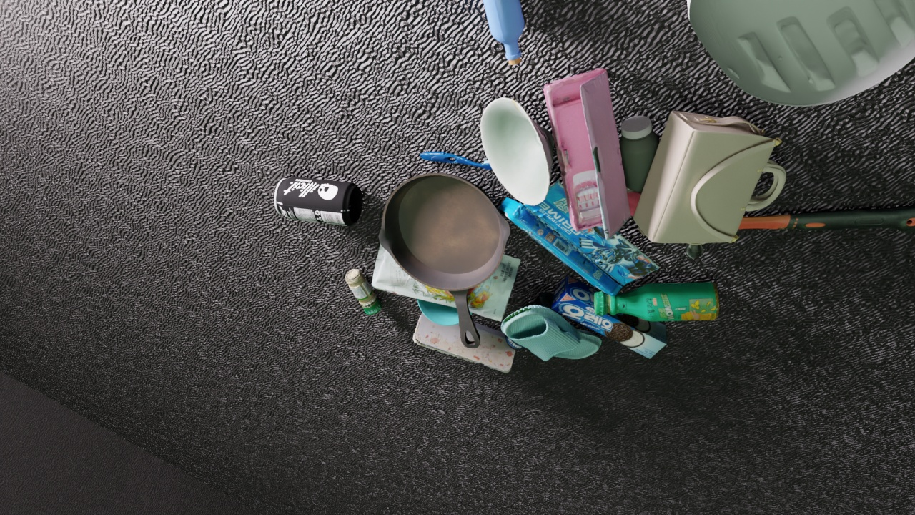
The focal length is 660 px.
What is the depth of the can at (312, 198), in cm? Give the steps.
Edge pixels: (273, 196), (362, 204)
Physical size: about 16.6 cm
Size in pixels = sqrt((362 - 273)^2 + (204 - 196)^2) = 89 px
Distance from the camera = focal length * physical size / size in pixels = 660 * 16.6 / 89 = 123.1 cm
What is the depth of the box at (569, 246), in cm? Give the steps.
Edge pixels: (508, 197), (620, 289)
Physical size: about 24.6 cm
Size in pixels = sqrt((620 - 508)^2 + (289 - 197)^2) = 145 px
Distance from the camera = focal length * physical size / size in pixels = 660 * 24.6 / 145 = 112.0 cm
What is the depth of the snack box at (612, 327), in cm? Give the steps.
Edge pixels: (556, 291), (666, 346)
Physical size: about 23.6 cm
Size in pixels = sqrt((666 - 556)^2 + (346 - 291)^2) = 123 px
Distance from the camera = focal length * physical size / size in pixels = 660 * 23.6 / 123 = 126.6 cm
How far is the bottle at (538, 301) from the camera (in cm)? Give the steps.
Edge pixels: (550, 291), (511, 347)
Physical size: about 13.8 cm
Size in pixels = sqrt((550 - 511)^2 + (347 - 291)^2) = 68 px
Distance from the camera = focal length * physical size / size in pixels = 660 * 13.8 / 68 = 133.9 cm
